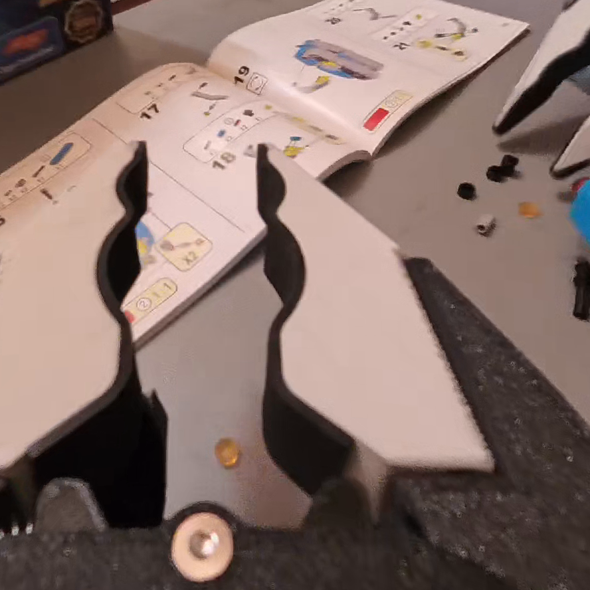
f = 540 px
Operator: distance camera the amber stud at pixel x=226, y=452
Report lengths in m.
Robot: around 0.187 metres
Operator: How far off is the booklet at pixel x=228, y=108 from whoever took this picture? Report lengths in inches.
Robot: around 10.6 inches
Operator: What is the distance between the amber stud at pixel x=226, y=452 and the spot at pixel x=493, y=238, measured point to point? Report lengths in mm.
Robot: around 149 millimetres
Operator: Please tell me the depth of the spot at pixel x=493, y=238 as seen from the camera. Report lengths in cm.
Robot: around 25.2 centimetres
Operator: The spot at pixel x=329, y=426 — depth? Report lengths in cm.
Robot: around 7.3 centimetres
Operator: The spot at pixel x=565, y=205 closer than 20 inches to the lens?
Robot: yes
